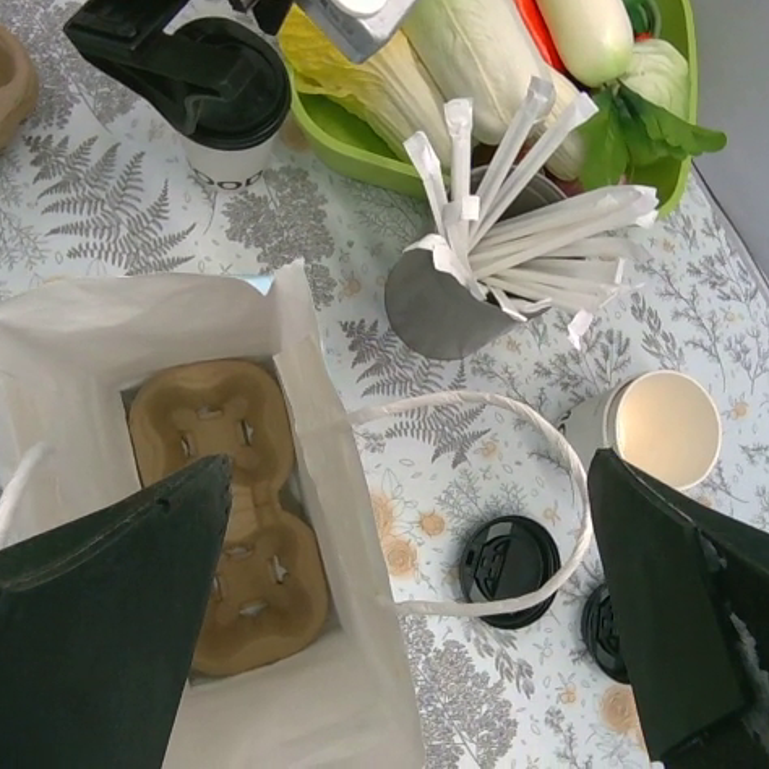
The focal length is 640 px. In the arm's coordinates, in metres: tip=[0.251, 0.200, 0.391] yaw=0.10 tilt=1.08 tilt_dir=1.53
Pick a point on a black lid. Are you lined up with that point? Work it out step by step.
Black lid: pixel (510, 557)
Going straight down, the gripper lands at: (335, 487)
Offset right in the picture ~ 0.179 m
Offset up in the picture ~ -0.048 m
Picture right, in the arm's axes = (cos(yaw), sin(yaw)) = (cos(0.10), sin(0.10)) = (0.995, 0.100)
Picture up, in the arm's axes = (-sin(yaw), cos(yaw)) = (-0.100, 0.995)
Move = offset right * picture right + offset up * picture up = 0.179 * (0.995, 0.100) + (-0.048) * (-0.100, 0.995) = (0.183, -0.030) m
Goal = tip + move = (0.251, 0.200) + (0.183, -0.030) = (0.434, 0.170) m
Distance to move = sqrt(0.183**2 + (-0.030)**2) = 0.185 m
Lined up (within 0.02 m)? 0.185 >= 0.02, so no
